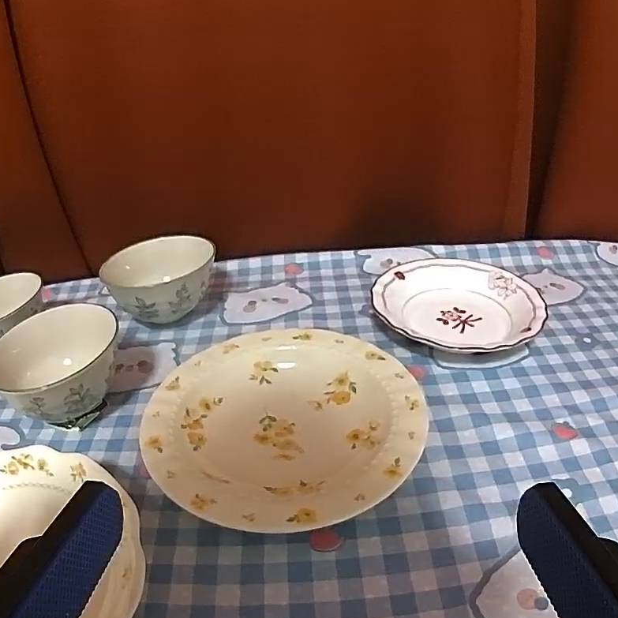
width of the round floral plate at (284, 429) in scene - 20 cm
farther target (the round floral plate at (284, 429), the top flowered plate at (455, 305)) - the top flowered plate
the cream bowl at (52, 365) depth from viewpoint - 40 cm
